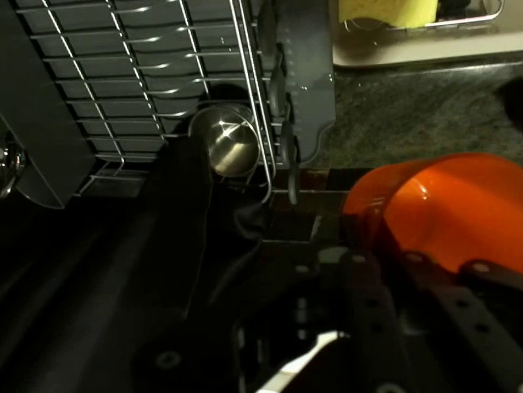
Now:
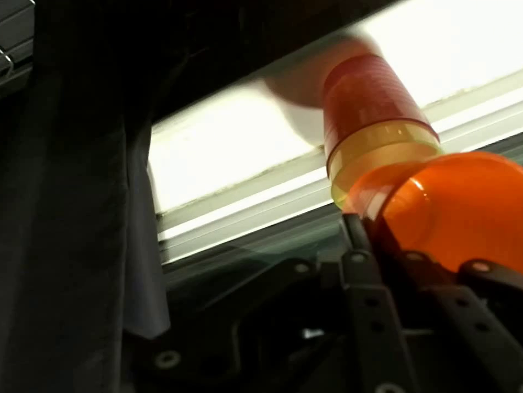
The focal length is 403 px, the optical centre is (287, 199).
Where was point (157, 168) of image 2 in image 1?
hidden
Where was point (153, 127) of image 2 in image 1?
hidden
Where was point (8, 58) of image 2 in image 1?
[122, 158]
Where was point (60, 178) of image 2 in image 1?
[122, 329]
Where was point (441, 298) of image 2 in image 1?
on the gripper
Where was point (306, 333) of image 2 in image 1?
moved
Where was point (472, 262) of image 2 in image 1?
on the gripper
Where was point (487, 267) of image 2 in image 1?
on the gripper
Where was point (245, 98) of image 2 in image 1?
hidden
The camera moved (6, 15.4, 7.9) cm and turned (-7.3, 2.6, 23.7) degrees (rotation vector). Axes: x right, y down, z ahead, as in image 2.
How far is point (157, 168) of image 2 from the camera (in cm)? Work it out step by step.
Match in image 1: hidden, so can't triangulate
Estimated depth: about 37.4 cm
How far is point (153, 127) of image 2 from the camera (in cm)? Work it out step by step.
Match in image 1: hidden, so can't triangulate
Estimated depth: about 34.3 cm
